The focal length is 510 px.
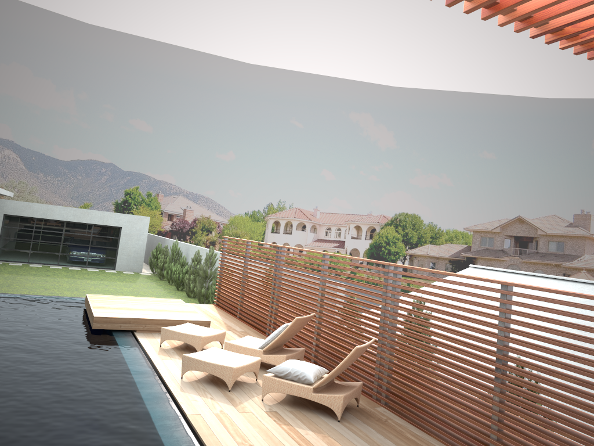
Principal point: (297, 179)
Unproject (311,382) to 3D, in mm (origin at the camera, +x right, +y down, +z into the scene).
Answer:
(161, 2289, 5801)

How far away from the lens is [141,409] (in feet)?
17.3

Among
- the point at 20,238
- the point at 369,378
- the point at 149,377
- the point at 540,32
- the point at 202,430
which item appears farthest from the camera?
the point at 20,238

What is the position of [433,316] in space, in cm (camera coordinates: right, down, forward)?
(154, 154, 576)

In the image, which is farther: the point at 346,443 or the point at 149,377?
the point at 149,377

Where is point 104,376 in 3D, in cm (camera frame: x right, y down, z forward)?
(-235, 238, 623)

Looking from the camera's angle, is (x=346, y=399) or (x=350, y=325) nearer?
(x=346, y=399)

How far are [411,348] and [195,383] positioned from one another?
2668mm

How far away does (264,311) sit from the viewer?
9.97 m

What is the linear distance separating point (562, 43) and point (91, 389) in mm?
5636

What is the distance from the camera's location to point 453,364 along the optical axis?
5381 millimetres

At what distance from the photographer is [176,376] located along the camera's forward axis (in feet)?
21.5

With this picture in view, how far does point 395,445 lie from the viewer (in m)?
5.09

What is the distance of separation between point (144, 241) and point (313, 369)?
21085mm

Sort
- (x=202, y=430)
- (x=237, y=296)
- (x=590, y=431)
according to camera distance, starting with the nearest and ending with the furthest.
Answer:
(x=590, y=431), (x=202, y=430), (x=237, y=296)

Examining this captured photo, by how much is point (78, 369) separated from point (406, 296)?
13.6 feet

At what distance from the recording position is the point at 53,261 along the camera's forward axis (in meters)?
24.0

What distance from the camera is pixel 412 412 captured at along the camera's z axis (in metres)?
5.86

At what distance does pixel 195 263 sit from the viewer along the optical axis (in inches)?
723

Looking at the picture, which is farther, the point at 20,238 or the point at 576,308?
the point at 20,238

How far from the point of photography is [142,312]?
9366 mm

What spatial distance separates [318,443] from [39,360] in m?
3.87

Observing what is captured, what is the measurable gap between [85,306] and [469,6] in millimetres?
10050
